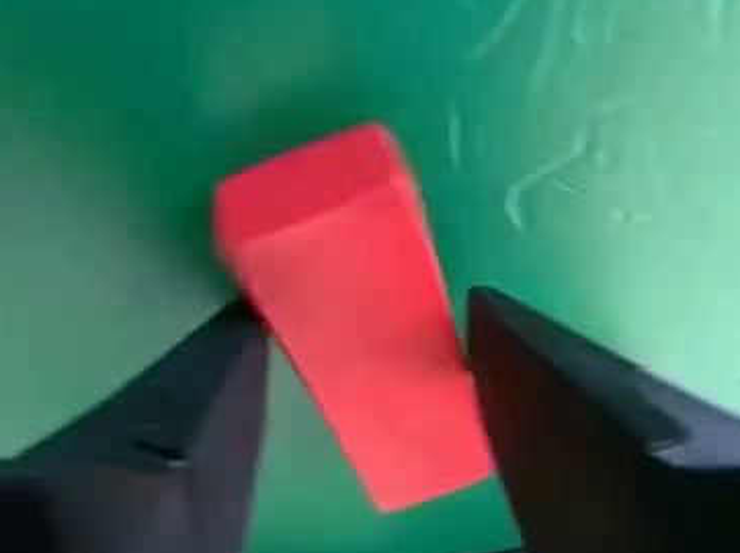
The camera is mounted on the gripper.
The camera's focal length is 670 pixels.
[request] Does a 1 centimetre opening suffice to grasp the red block located at (320, 232) across its width?
[1] No
[2] Yes
[reply] 1
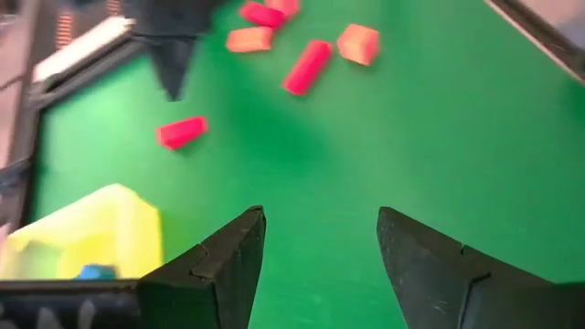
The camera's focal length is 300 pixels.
[request] Does a 2 centimetres opening suffice to grasp the red bar block located at (312, 63) across its width?
[1] Yes
[2] No
[reply] 2
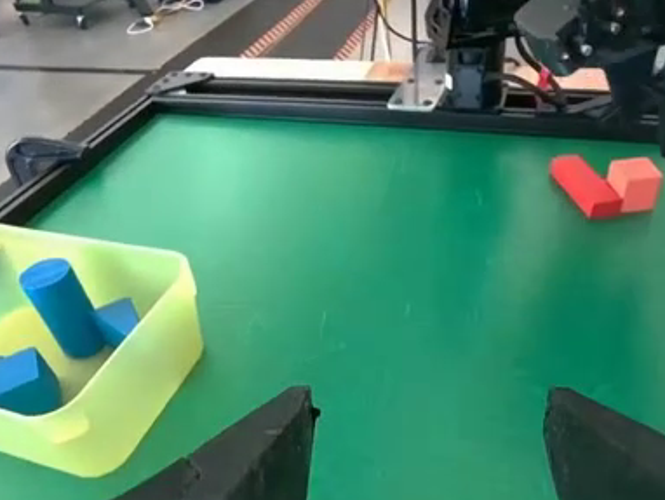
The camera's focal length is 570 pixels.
[request] Does a 7.1 centimetres opening suffice to grasp the blue cylinder located at (51, 283) across its width?
[1] Yes
[2] No
[reply] 1
